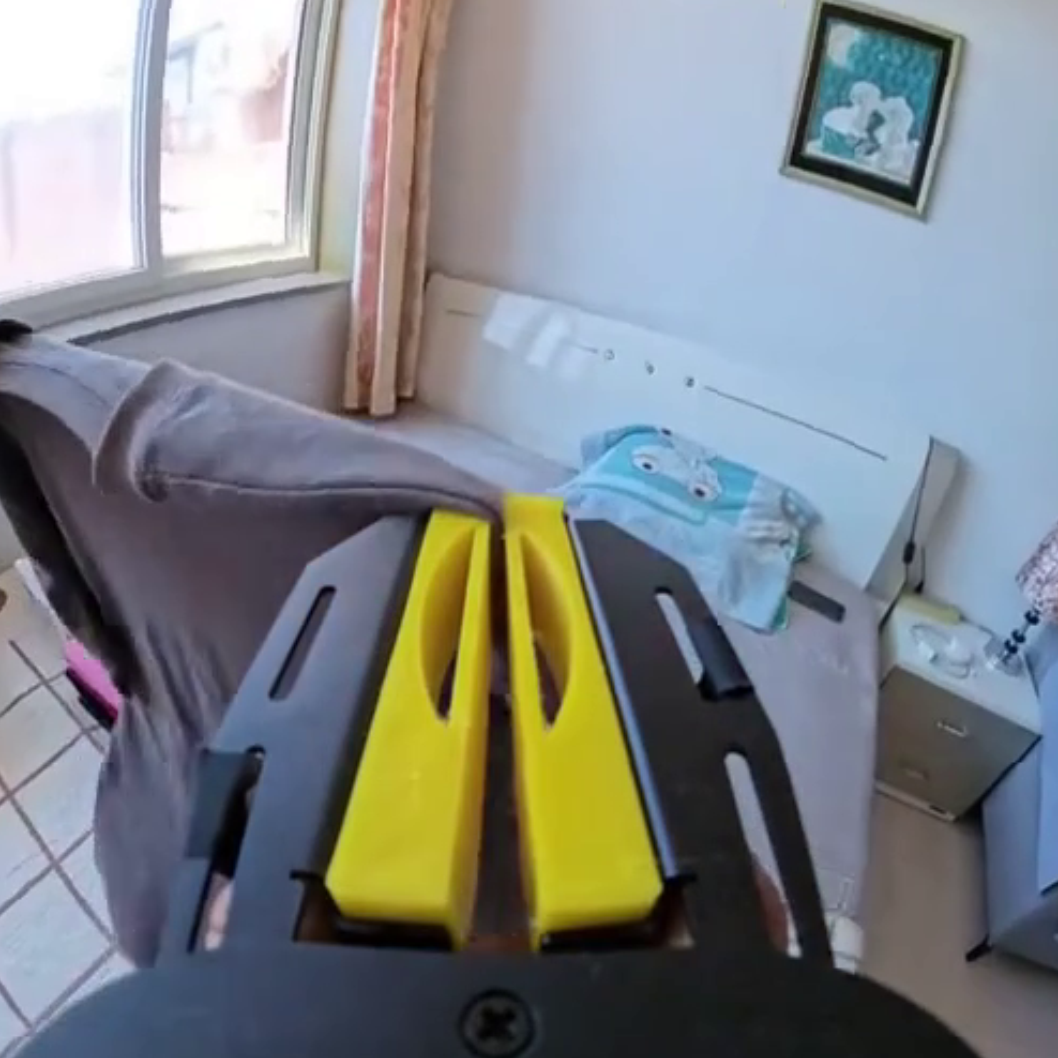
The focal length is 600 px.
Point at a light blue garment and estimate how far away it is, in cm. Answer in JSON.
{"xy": [737, 532], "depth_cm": 184.6}
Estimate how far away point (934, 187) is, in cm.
140.7
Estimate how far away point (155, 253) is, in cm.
161.6
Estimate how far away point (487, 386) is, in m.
2.448
